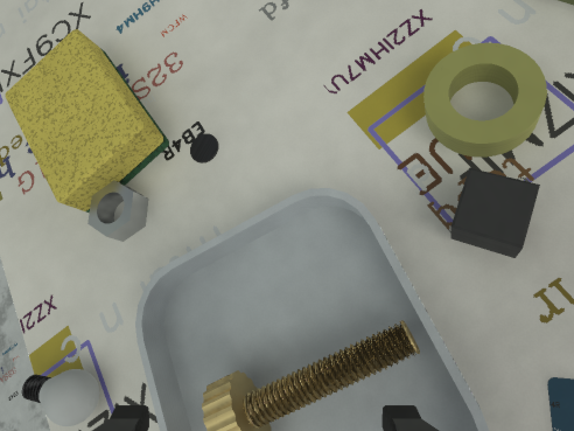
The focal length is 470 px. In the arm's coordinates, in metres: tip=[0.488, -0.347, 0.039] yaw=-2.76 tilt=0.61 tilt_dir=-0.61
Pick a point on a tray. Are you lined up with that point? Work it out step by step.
Tray: at (293, 318)
Where the gripper would land if lowered straight down: (337, 386)
Gap right in the image ≈ -0.026 m
Gap up in the image ≈ 0.031 m
Image right, in the arm's axes = (cos(yaw), sin(yaw)) = (cos(-2.76), sin(-2.76)) = (-0.928, -0.372)
Image up, in the arm's axes = (-sin(yaw), cos(yaw)) = (0.372, -0.928)
Move = gap right × image right + gap up × image up = -0.026 × (-0.928, -0.372) + 0.031 × (0.372, -0.928) = (0.036, -0.019) m
New position = tip + move = (0.488, -0.347) + (0.036, -0.019) = (0.524, -0.366) m
Length of the move = √(0.036² + (-0.019)²) = 0.041 m
Lined up (within 0.02 m)? 0.041 ≥ 0.02, so no
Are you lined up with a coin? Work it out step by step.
Coin: at (204, 148)
Where the gripper would land if lowered straight down: (337, 386)
Gap right in the image ≈ -0.085 m
Gap up in the image ≈ 0.137 m
Image right, in the arm's axes = (cos(yaw), sin(yaw)) = (cos(-2.76), sin(-2.76)) = (-0.928, -0.372)
Image up, in the arm's axes = (-sin(yaw), cos(yaw)) = (0.372, -0.928)
Move = gap right × image right + gap up × image up = -0.085 × (-0.928, -0.372) + 0.137 × (0.372, -0.928) = (0.130, -0.096) m
New position = tip + move = (0.488, -0.347) + (0.130, -0.096) = (0.618, -0.443) m
Length of the move = √(0.130² + (-0.096)²) = 0.162 m
Lined up (within 0.02 m)? 0.162 ≥ 0.02, so no
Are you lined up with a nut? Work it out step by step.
Nut: at (107, 208)
Where the gripper would land if lowered straight down: (337, 386)
Gap right in the image ≈ -0.152 m
Gap up in the image ≈ 0.101 m
Image right, in the arm's axes = (cos(yaw), sin(yaw)) = (cos(-2.76), sin(-2.76)) = (-0.928, -0.372)
Image up, in the arm's axes = (-sin(yaw), cos(yaw)) = (0.372, -0.928)
Move = gap right × image right + gap up × image up = -0.152 × (-0.928, -0.372) + 0.101 × (0.372, -0.928) = (0.179, -0.037) m
New position = tip + move = (0.488, -0.347) + (0.179, -0.037) = (0.667, -0.384) m
Length of the move = √(0.179² + (-0.037)²) = 0.183 m
Lined up (within 0.02 m)? 0.183 ≥ 0.02, so no
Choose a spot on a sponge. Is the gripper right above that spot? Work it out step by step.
Sponge: at (83, 122)
Where the gripper would land if lowered straight down: (337, 386)
Gap right in the image ≈ -0.159 m
Gap up in the image ≈ 0.153 m
Image right, in the arm's axes = (cos(yaw), sin(yaw)) = (cos(-2.76), sin(-2.76)) = (-0.928, -0.372)
Image up, in the arm's axes = (-sin(yaw), cos(yaw)) = (0.372, -0.928)
Move = gap right × image right + gap up × image up = -0.159 × (-0.928, -0.372) + 0.153 × (0.372, -0.928) = (0.204, -0.083) m
New position = tip + move = (0.488, -0.347) + (0.204, -0.083) = (0.692, -0.430) m
Length of the move = √(0.204² + (-0.083)²) = 0.220 m
Lined up (within 0.02 m)? 0.220 ≥ 0.02, so no
